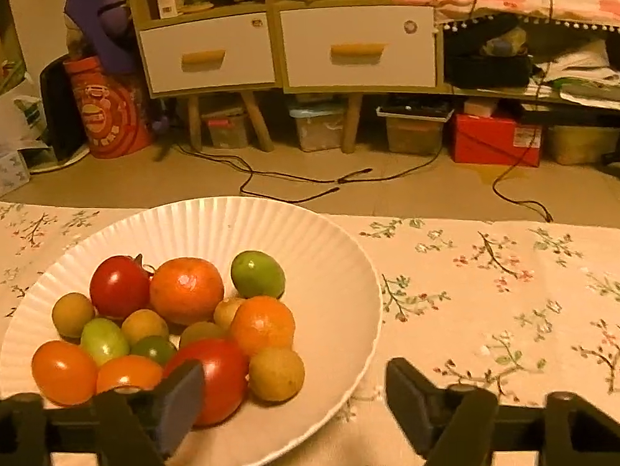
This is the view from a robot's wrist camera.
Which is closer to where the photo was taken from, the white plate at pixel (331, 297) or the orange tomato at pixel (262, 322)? orange tomato
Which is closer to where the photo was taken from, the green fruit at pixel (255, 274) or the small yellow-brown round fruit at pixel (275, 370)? small yellow-brown round fruit
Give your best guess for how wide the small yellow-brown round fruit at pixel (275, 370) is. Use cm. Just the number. 2
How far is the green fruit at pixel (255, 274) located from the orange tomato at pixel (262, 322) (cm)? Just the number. 4
